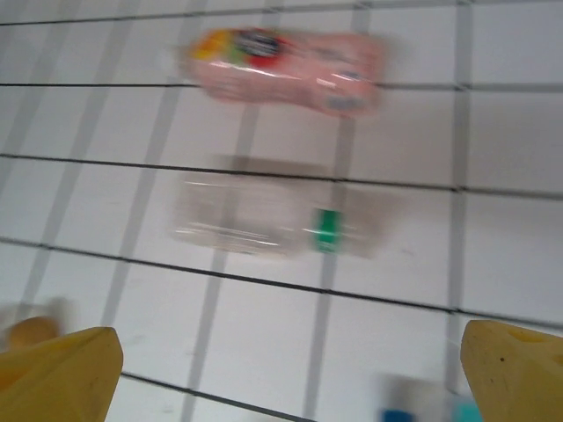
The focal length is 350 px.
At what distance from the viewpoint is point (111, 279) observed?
0.339 meters

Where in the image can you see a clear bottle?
(264, 218)

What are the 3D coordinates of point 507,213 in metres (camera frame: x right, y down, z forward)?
(0.182, -0.001, 0.277)

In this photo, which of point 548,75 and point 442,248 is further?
point 548,75

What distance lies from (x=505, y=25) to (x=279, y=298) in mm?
329

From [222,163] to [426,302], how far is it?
224mm

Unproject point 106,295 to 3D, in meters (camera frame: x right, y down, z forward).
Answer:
(-0.169, 0.079, 0.335)

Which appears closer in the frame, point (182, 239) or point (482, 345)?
point (482, 345)

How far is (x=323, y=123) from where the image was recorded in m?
0.336

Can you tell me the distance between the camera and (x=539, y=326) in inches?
9.85

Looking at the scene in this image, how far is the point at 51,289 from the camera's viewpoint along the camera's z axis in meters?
0.351

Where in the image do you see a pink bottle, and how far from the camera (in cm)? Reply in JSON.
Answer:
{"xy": [286, 63], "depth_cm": 29.7}

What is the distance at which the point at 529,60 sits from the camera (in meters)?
0.309

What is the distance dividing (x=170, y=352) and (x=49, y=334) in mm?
116

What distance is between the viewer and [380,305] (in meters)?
0.278

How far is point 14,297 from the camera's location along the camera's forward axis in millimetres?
358

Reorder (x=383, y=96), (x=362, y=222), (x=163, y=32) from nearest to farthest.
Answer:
(x=362, y=222), (x=383, y=96), (x=163, y=32)

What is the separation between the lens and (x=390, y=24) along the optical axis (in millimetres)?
352

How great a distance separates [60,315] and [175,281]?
0.127 meters
